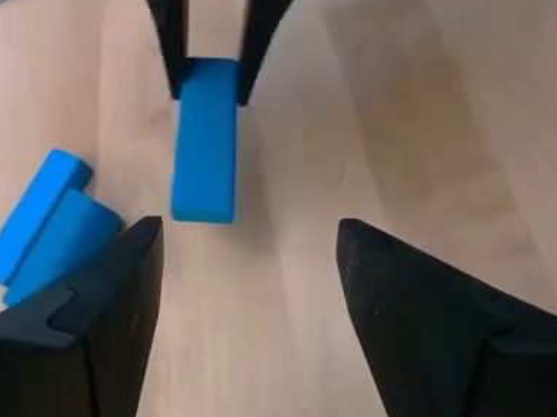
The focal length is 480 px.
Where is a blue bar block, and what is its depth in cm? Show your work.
Pixel: (206, 135)
Endpoints: (176, 139), (235, 141)
Size in pixels = sqrt((235 - 176)^2 + (141 - 139)^2) = 59 px
Actual size: about 2.3 cm
Distance from the camera = focal length * actual size / size in pixels = 480 * 2.3 / 59 = 18.7 cm
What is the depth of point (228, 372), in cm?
19.3
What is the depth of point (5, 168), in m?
0.297
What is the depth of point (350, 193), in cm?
20.6
